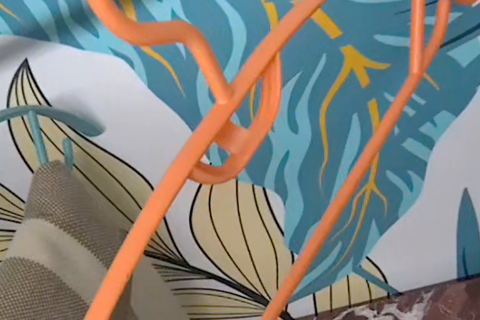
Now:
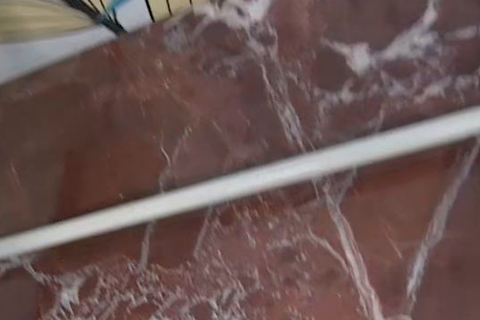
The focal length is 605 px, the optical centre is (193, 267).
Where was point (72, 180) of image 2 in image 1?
out of view
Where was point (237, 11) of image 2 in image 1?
[393, 318]
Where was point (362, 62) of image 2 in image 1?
out of view
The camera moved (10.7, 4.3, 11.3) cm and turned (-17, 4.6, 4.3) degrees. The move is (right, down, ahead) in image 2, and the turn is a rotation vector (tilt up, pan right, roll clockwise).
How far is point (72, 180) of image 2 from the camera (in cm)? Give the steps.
In image 1: out of view, so can't triangulate
Depth by eye: about 47.7 cm
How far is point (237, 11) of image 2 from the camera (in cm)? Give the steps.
In image 1: (393, 318)
Lens distortion: small, but non-square pixels can throw off triangulation
Depth by eye: about 46.3 cm
